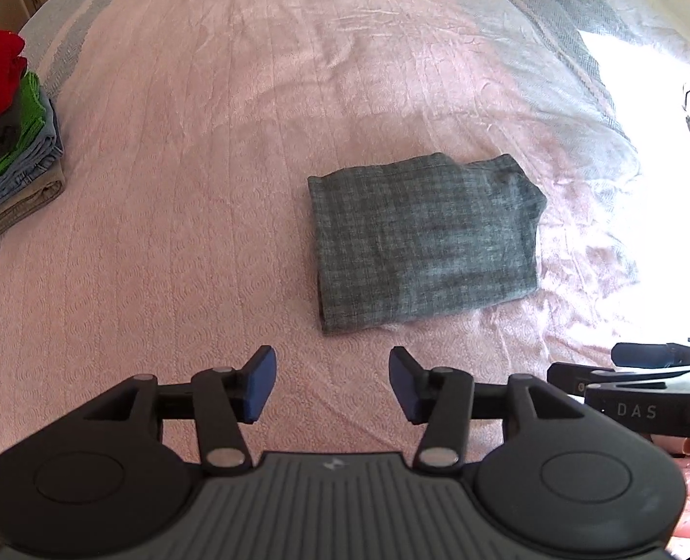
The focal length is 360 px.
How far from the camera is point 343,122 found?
444mm

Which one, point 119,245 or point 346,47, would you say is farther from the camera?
point 346,47

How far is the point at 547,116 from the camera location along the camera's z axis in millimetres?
510

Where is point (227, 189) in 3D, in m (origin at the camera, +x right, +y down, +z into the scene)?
(-0.134, -0.103, 0.388)

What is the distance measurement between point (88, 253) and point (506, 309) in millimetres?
470

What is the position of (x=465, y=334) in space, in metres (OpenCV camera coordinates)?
(0.122, 0.056, 0.349)

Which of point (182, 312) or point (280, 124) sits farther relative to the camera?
point (280, 124)

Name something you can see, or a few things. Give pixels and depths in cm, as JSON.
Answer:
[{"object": "bed", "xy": [194, 199], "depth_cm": 37.8}]

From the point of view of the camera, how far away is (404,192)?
40.0cm

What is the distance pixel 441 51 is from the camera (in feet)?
1.761

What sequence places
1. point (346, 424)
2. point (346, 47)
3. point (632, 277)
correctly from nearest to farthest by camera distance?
point (346, 424)
point (632, 277)
point (346, 47)

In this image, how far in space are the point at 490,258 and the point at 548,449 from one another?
0.350 m

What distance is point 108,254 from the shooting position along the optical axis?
0.336m

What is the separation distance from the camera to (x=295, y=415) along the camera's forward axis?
30.0 cm

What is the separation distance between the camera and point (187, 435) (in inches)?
10.80

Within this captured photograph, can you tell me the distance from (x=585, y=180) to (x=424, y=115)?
10.81 inches

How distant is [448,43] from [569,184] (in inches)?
13.70

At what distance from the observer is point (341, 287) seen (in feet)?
1.146
